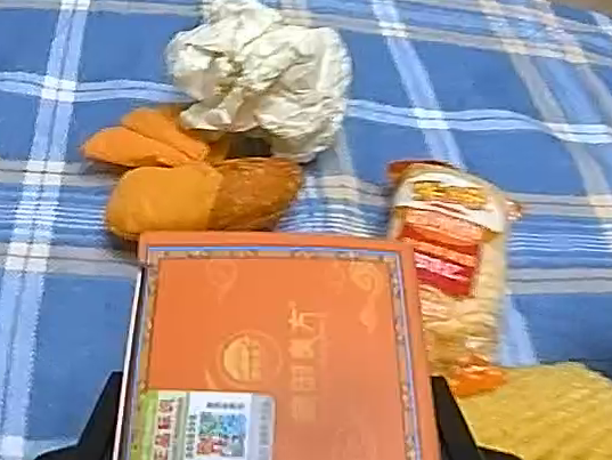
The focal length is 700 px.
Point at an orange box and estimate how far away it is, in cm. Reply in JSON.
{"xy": [279, 443], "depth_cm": 8.6}
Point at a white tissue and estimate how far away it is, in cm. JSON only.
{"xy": [253, 72], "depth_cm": 21.5}
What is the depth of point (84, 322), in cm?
19.1
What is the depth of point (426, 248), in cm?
20.0
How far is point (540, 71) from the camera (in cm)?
33.3
